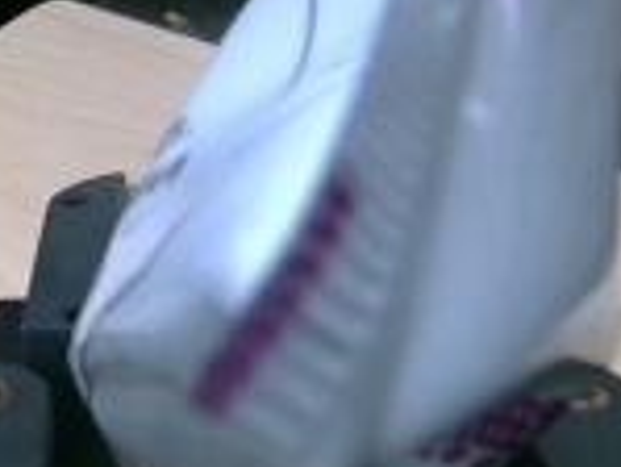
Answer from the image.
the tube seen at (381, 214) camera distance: 0.061 m
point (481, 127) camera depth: 0.061 m
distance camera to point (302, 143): 0.061 m
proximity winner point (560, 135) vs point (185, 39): point (560, 135)
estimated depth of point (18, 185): 0.545 m
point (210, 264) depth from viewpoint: 0.062 m
